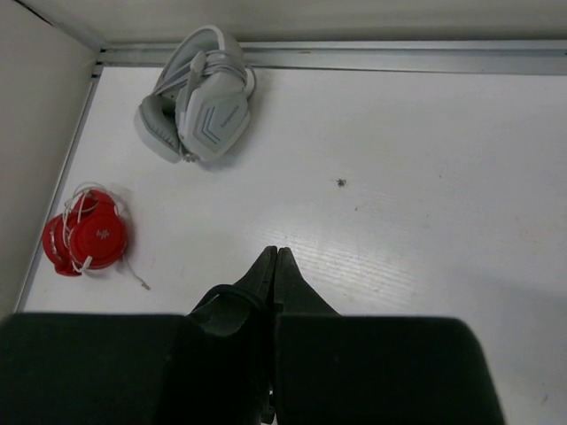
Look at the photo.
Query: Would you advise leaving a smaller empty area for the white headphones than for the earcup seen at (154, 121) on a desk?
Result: no
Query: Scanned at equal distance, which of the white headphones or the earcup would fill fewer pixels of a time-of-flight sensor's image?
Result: the earcup
